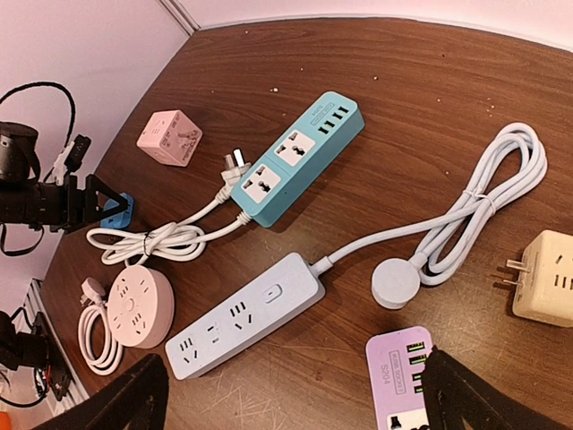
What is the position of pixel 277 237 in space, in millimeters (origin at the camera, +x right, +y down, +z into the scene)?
(-13, 25, 304)

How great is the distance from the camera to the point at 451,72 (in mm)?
296

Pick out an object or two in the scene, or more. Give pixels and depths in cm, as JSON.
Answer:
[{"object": "white strip", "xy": [260, 327], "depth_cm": 24.5}]

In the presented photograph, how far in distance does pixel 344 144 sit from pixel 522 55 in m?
0.266

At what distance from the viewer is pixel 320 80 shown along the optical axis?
1.216ft

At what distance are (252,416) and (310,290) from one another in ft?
0.450

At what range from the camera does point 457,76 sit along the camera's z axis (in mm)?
290

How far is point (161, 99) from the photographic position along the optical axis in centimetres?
53.1

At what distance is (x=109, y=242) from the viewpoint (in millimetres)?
423

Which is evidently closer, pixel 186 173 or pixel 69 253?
pixel 186 173

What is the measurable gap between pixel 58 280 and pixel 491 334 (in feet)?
2.204

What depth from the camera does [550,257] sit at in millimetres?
147

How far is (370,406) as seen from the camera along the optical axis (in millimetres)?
208

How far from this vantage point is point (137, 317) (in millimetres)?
302

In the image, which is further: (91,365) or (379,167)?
(91,365)

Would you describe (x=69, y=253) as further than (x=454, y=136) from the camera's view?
Yes

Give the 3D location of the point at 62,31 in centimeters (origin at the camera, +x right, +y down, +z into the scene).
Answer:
(-46.1, -36.5, 41.3)

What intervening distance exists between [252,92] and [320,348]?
0.347 meters
